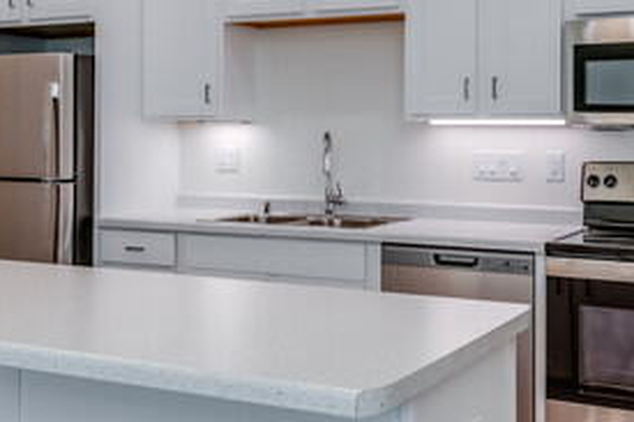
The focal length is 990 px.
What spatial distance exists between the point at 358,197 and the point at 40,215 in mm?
1383

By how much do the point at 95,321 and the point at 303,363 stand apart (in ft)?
1.78

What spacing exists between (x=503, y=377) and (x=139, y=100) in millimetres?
2856

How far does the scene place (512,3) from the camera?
3.69m

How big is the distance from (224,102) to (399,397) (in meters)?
2.96

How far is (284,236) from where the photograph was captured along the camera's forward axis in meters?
3.93

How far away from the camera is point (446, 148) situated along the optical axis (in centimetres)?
420

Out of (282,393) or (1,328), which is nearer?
(282,393)

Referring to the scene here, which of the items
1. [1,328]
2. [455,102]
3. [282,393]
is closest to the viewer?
[282,393]

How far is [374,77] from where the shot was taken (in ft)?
14.2

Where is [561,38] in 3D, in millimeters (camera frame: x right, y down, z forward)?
(894, -634, 3594)

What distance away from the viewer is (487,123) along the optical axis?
3976mm

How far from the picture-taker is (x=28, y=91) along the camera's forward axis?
4270mm

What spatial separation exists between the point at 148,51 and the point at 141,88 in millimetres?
172

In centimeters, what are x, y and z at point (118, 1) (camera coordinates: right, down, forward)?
(-89, -94, 437)

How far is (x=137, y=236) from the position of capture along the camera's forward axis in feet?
14.1

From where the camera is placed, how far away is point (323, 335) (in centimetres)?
188

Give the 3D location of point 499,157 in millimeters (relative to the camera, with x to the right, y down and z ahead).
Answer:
(749, -221, 4081)

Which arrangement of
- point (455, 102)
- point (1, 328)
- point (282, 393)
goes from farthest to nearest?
1. point (455, 102)
2. point (1, 328)
3. point (282, 393)

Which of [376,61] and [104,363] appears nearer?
[104,363]

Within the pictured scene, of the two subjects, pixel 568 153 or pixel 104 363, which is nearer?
pixel 104 363

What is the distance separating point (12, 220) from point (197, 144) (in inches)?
37.4

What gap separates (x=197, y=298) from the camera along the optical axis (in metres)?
2.28
